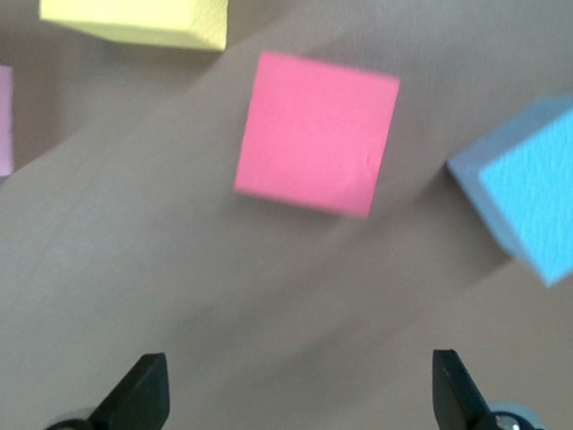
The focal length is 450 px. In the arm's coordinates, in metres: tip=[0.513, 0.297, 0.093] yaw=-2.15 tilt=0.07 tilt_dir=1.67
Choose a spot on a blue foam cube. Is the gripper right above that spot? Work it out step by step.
Blue foam cube: pixel (560, 184)
Going straight down, the gripper lands at: (318, 271)
Error right in the picture ~ 0.107 m
Error up in the picture ~ 0.058 m
Picture right, in the arm's axes = (cos(yaw), sin(yaw)) = (cos(-2.15), sin(-2.15)) = (-0.547, -0.837)
Picture up, in the arm's axes = (-sin(yaw), cos(yaw)) = (0.837, -0.547)
Move = error right * picture right + error up * picture up = 0.107 * (-0.547, -0.837) + 0.058 * (0.837, -0.547) = (-0.010, -0.121) m
Goal = tip + move = (0.513, 0.297) + (-0.010, -0.121) = (0.503, 0.176) m
Length of the move = sqrt((-0.010)**2 + (-0.121)**2) = 0.121 m
Lined up (within 0.02 m)? 0.121 >= 0.02, so no
